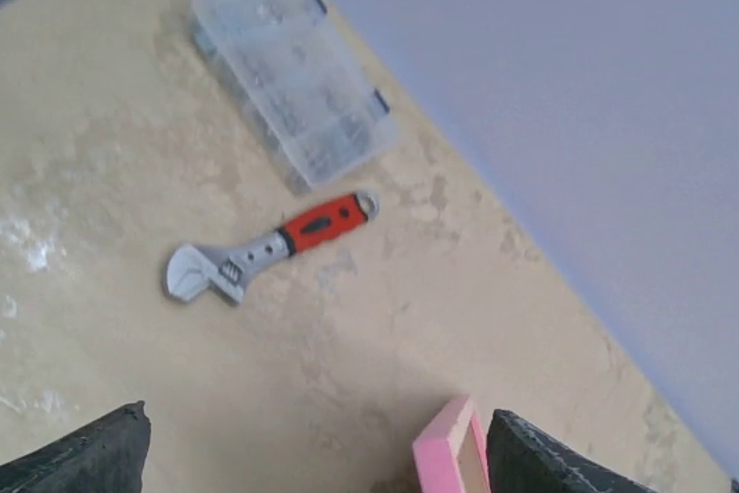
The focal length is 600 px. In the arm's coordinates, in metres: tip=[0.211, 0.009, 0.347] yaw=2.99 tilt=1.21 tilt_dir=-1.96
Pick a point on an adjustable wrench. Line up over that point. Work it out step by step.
Adjustable wrench: at (203, 265)
Going straight down, the gripper lands at: (72, 474)
Offset right in the image ≈ 0.076 m
Offset up in the image ≈ 0.169 m
Image right, in the arm's axes = (cos(yaw), sin(yaw)) = (cos(2.99), sin(2.99)) = (-0.989, 0.151)
Image up, in the arm's axes = (-sin(yaw), cos(yaw)) = (-0.151, -0.989)
Move = offset right * image right + offset up * image up = 0.076 * (-0.989, 0.151) + 0.169 * (-0.151, -0.989) = (-0.101, -0.156) m
Target = tip + move = (0.211, 0.009) + (-0.101, -0.156) = (0.110, -0.147) m
Distance to move = sqrt((-0.101)^2 + (-0.156)^2) = 0.186 m
Lined up before moving (within 0.02 m)? 0.186 >= 0.02, so no
